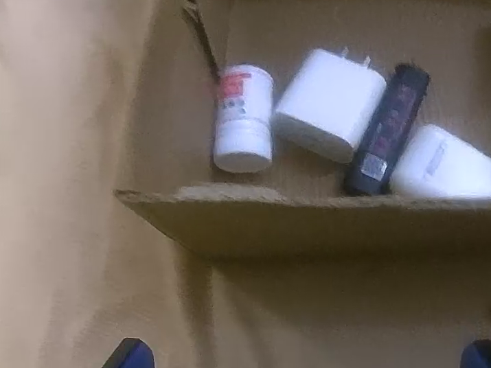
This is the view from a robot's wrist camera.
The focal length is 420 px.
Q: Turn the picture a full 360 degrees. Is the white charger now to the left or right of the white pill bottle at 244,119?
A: right
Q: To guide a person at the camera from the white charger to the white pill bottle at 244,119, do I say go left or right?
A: left
